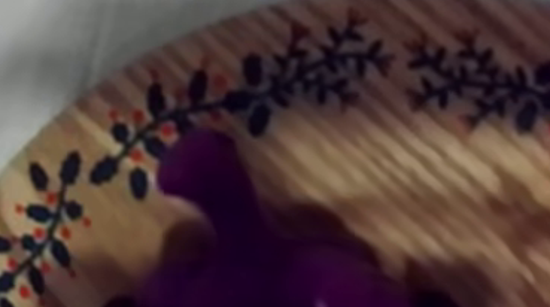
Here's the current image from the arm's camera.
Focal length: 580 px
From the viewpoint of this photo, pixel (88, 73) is 0.149 m away.
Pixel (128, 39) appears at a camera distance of 0.148 m.
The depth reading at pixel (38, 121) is 0.151 m.
